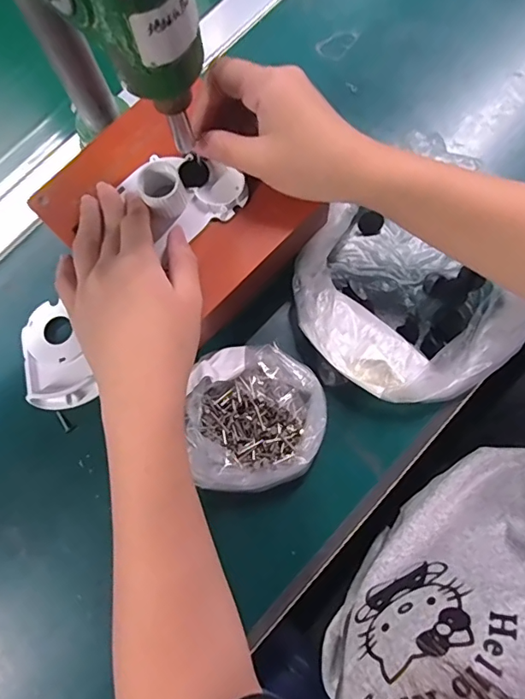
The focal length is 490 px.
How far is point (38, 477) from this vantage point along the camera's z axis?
1.198 feet

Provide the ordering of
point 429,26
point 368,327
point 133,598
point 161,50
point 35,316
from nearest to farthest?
point 161,50 → point 133,598 → point 368,327 → point 35,316 → point 429,26

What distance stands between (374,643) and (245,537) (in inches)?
4.67

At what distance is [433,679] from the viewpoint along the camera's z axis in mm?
215

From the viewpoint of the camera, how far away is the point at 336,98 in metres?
0.422

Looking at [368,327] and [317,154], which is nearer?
[317,154]

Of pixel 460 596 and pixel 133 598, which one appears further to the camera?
pixel 133 598

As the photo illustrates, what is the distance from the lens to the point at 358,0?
1.435 feet

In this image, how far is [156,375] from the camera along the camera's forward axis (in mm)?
268

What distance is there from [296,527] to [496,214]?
24.3 centimetres

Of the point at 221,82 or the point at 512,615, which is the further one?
the point at 221,82

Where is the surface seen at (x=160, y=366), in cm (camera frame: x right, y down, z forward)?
(-5.7, 0.9, 27.0)

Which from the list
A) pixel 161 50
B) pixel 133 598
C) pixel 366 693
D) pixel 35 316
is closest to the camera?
pixel 161 50

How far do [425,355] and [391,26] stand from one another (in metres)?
0.301

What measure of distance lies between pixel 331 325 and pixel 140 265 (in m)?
0.139

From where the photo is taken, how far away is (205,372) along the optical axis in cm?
33.8

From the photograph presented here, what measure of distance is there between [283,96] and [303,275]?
12.1 centimetres

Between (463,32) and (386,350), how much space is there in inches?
12.13

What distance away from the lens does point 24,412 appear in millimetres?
372

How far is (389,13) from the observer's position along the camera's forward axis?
433 millimetres

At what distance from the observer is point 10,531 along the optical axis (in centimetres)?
35.8

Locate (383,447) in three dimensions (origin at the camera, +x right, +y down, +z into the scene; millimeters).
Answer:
(88, 72, 356)

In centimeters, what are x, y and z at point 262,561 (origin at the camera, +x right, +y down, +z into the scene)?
(0.0, 14.7, 33.7)
